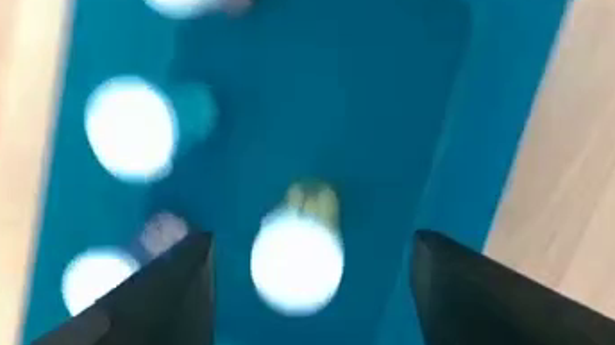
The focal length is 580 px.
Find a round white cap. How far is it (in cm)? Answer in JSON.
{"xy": [129, 115], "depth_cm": 16.5}
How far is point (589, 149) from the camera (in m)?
0.204
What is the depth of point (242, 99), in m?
0.222
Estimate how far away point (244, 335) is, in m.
0.238
